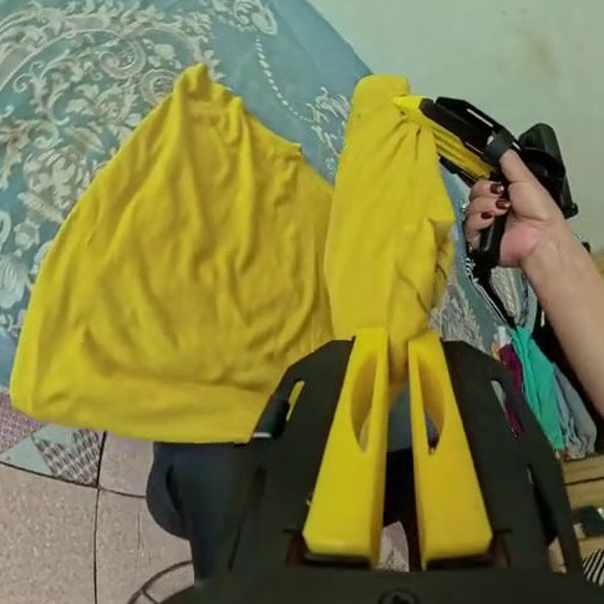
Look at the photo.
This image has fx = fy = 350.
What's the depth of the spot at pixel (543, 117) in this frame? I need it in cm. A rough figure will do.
It's 102 cm away.
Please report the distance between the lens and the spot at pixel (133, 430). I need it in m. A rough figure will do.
I'd estimate 0.25 m.
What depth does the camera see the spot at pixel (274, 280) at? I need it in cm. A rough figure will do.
The depth is 40 cm.
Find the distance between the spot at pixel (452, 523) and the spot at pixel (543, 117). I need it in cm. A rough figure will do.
About 149 cm, straight-line.
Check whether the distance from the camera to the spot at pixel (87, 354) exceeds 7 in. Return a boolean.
True
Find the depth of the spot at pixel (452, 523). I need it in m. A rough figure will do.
Somewhere near 0.06 m.
